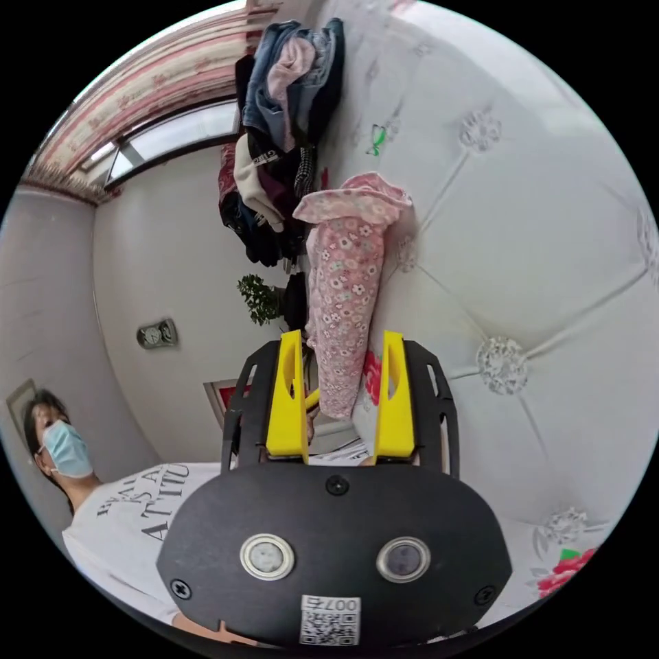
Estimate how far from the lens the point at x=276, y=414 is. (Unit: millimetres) ~72 millimetres.
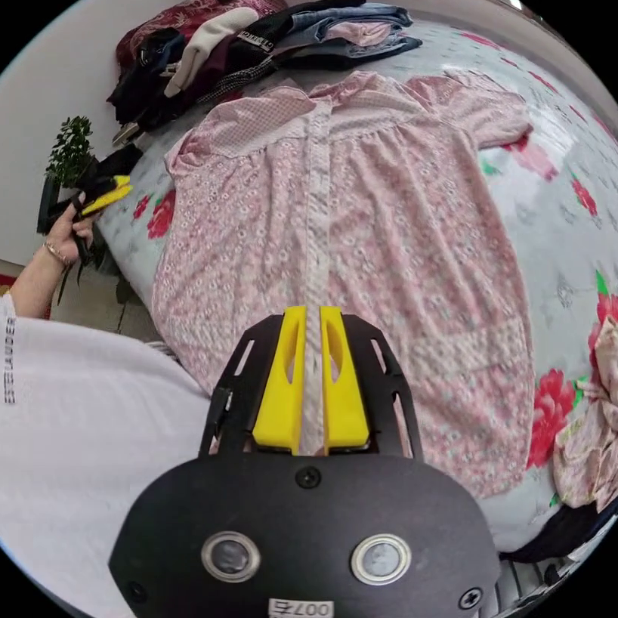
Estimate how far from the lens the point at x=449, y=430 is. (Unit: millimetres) ~166 millimetres.
